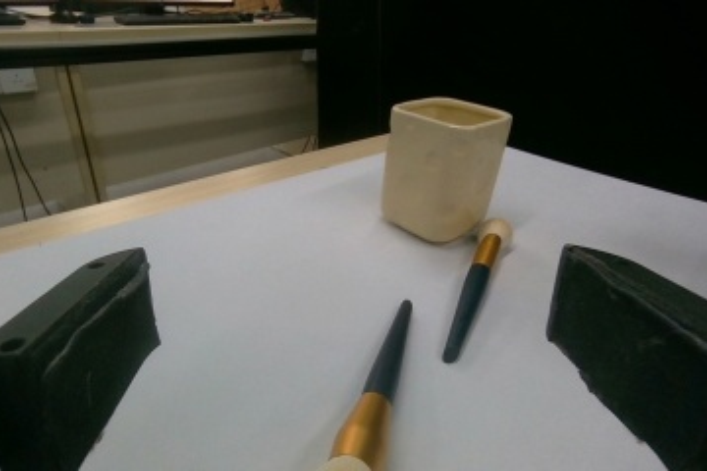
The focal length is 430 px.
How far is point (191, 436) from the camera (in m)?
0.216
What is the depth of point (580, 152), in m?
0.867
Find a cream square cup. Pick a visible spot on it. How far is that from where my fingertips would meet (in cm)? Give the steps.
Where the fingertips would meet: pixel (345, 264), depth ~ 11.4 cm
Cream square cup: pixel (448, 132), depth ~ 32.8 cm
Ahead = object depth - fingertip depth = 32.8 - 11.4 = 21.4 cm
Right of the fingertips ~ 9.8 cm
Down from the fingertips ~ -8.7 cm
Total distance = sqrt(ahead**2 + right**2 + down**2) = sqrt(21.4**2 + 9.8**2 + (-8.7)**2) = 25.1 cm
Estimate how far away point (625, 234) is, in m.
0.410
